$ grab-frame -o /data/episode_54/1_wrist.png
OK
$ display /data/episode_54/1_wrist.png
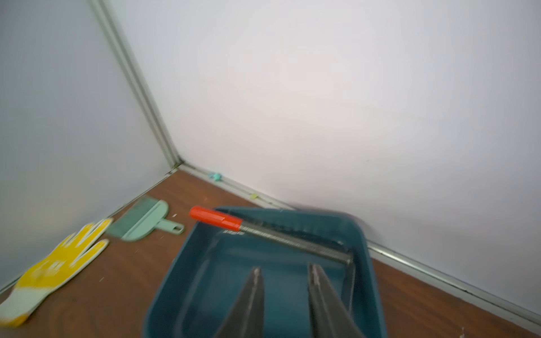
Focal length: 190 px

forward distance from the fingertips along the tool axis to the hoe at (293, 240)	223 millimetres
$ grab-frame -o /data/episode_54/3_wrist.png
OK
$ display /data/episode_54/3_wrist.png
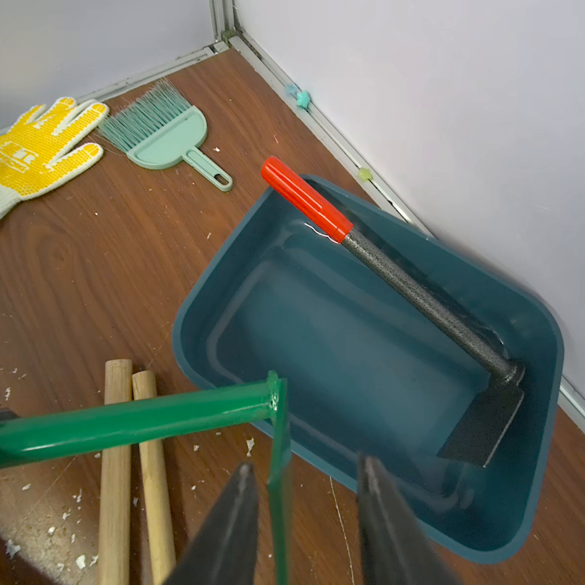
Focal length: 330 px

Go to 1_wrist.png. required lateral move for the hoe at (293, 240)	Right
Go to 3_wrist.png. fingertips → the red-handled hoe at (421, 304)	296 millimetres
